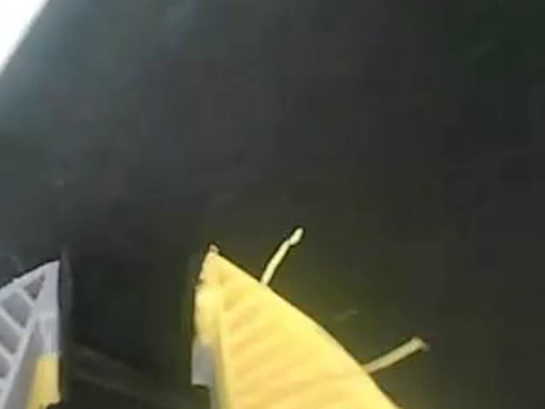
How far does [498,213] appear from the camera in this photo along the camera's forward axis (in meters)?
0.159

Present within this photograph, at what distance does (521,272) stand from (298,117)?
0.050 m

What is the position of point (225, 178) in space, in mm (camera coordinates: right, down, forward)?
(-8, -5, 149)

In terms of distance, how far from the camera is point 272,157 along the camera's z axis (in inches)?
5.87

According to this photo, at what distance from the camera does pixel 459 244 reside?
0.159m

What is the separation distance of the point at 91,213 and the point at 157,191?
0.012 m

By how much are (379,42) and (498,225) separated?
0.040 metres

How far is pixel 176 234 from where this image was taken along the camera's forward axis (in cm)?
15.1

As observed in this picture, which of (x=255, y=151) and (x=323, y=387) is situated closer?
(x=323, y=387)

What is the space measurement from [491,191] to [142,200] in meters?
0.061

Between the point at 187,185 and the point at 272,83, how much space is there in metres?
0.023

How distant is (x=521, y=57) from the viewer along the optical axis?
151mm

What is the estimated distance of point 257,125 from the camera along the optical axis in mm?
147

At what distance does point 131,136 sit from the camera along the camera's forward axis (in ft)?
0.471

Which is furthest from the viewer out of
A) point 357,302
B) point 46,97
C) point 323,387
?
point 357,302

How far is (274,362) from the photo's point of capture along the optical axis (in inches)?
4.28

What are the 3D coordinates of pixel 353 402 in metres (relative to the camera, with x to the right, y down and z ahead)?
(0.009, 0.023, 0.103)

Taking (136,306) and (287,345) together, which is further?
(136,306)

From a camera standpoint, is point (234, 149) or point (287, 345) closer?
point (287, 345)

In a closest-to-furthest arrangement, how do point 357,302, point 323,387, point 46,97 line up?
point 323,387, point 46,97, point 357,302

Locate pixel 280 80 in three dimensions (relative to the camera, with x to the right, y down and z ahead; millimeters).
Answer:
(1, -21, 145)

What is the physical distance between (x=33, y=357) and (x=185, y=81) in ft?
0.179

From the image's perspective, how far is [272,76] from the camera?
145mm
